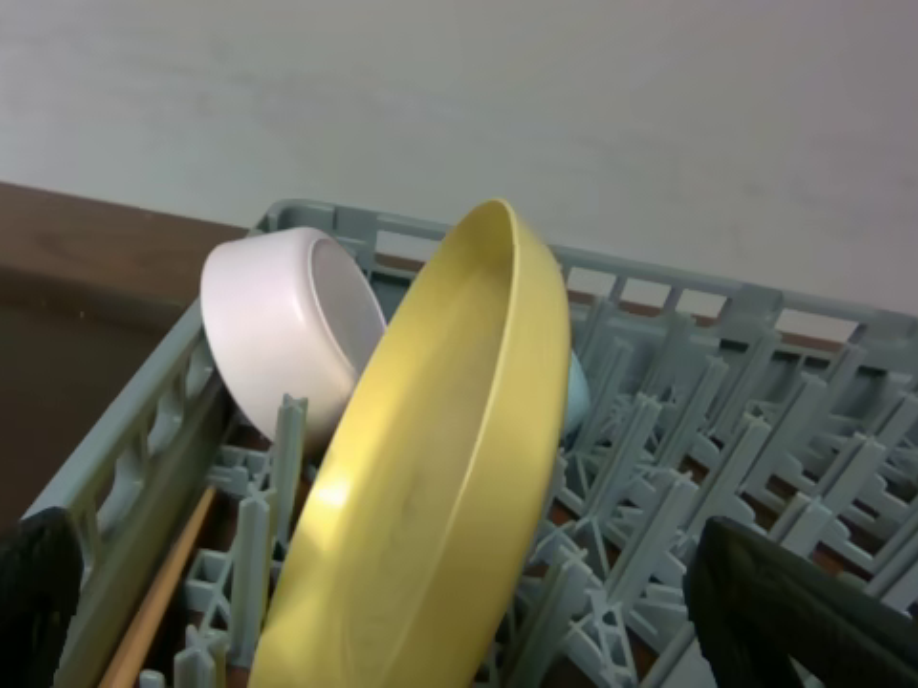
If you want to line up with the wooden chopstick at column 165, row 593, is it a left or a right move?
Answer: Left
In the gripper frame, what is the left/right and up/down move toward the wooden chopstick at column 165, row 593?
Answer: Left 3.3 inches, then down 4.7 inches
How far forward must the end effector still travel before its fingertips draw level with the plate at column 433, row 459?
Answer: 5.0 inches
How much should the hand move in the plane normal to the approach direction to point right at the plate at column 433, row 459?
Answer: Right 0.8 inches, then down 2.7 inches
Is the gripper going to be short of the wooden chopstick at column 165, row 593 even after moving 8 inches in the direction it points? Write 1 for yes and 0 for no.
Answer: 0
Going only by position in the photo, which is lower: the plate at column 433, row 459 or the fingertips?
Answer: The fingertips
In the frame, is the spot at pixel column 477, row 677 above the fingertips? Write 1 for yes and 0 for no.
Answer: 0
